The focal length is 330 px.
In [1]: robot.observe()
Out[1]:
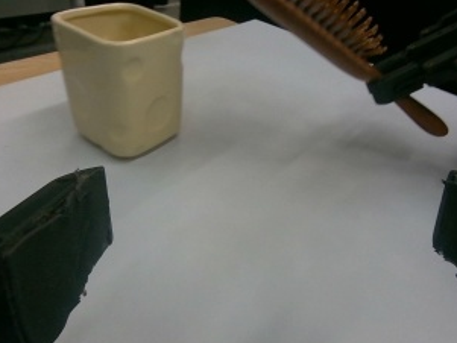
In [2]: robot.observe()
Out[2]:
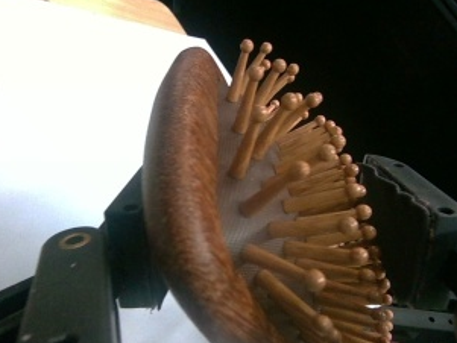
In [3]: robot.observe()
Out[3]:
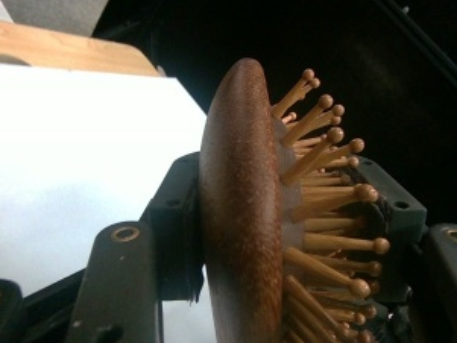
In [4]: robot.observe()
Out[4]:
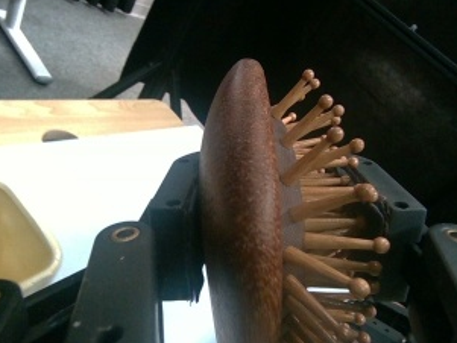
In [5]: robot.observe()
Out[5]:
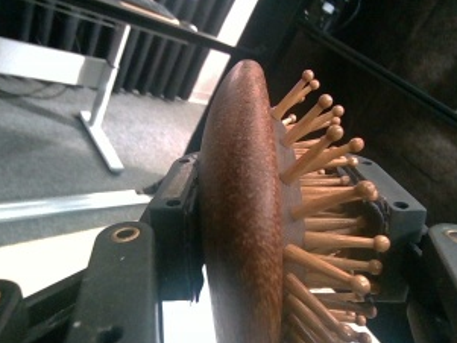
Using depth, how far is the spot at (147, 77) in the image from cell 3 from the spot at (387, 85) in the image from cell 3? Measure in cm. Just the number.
87.2
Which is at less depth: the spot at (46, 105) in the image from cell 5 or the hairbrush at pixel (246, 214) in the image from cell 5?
hairbrush at pixel (246, 214) in the image from cell 5
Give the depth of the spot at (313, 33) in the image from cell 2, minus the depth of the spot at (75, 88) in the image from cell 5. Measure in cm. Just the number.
-87.4
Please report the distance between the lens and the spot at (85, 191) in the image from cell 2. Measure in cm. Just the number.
23.3
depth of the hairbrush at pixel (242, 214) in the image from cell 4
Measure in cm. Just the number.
7.1
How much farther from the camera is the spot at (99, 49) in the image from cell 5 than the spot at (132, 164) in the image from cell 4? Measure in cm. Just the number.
140.1
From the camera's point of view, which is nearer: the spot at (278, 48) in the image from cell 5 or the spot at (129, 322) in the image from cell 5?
spot at (129, 322) in the image from cell 5
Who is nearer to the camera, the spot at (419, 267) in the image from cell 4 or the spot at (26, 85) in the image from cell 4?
spot at (419, 267) in the image from cell 4
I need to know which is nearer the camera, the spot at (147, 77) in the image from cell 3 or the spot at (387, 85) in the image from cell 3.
spot at (147, 77) in the image from cell 3
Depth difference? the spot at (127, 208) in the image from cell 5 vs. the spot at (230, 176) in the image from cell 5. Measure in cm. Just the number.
137.8
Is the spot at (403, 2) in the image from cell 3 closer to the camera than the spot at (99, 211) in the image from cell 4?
No.
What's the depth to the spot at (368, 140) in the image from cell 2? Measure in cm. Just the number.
112.5
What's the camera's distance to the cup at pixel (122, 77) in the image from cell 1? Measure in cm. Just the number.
25.0
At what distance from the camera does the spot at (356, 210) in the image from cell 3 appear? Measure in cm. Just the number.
8.7
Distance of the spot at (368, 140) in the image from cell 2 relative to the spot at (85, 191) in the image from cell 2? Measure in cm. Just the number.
107.3
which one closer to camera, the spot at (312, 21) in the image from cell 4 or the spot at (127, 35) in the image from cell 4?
spot at (312, 21) in the image from cell 4
